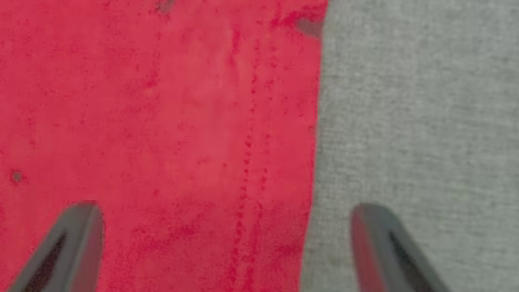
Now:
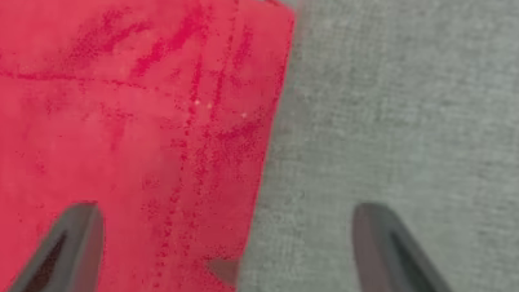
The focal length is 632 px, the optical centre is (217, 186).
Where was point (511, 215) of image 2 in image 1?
out of view
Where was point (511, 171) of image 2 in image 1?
out of view
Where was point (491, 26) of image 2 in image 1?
out of view
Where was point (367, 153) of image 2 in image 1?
out of view
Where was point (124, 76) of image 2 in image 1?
out of view
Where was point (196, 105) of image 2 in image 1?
out of view
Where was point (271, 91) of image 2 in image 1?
out of view
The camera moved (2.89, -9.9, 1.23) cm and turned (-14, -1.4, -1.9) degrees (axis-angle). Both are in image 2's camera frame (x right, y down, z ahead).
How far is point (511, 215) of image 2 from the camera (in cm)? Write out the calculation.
Match in image 1: out of view, so can't triangulate
Estimated depth ≈ 14.6 cm
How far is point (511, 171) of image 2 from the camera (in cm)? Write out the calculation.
Match in image 1: out of view, so can't triangulate
Estimated depth ≈ 14.6 cm
